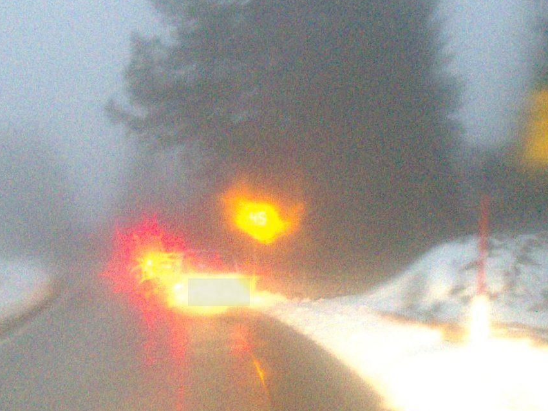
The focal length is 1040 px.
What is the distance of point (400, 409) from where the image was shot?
9.95 metres

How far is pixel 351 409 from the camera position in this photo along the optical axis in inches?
384

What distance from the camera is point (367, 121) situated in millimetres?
27423

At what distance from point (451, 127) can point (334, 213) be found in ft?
64.3

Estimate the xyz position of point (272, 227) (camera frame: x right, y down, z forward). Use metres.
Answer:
(-0.07, 0.64, 31.69)

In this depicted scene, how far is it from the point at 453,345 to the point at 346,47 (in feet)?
55.2

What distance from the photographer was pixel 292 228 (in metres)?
29.1

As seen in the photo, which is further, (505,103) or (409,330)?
(409,330)

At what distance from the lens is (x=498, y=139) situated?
8088mm

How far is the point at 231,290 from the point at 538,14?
13753mm

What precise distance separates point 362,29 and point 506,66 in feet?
65.7

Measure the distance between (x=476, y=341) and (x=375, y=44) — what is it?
1780 cm

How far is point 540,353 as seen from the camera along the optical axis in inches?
373

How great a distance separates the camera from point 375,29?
27825 millimetres

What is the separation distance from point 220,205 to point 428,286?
16.7 m

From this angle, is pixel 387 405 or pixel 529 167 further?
pixel 387 405

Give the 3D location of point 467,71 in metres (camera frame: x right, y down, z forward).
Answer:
(1.50, -0.98, 8.06)

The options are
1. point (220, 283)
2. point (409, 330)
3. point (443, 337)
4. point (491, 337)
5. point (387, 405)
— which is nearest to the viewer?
point (387, 405)

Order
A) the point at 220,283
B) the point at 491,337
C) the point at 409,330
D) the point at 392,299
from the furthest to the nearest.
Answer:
the point at 220,283 > the point at 392,299 > the point at 409,330 > the point at 491,337

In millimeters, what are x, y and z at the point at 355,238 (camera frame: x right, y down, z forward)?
(2099, 805, 26788)

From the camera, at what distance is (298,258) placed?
1060 inches

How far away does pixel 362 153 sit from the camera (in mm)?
27279

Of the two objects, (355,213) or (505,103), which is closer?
(505,103)
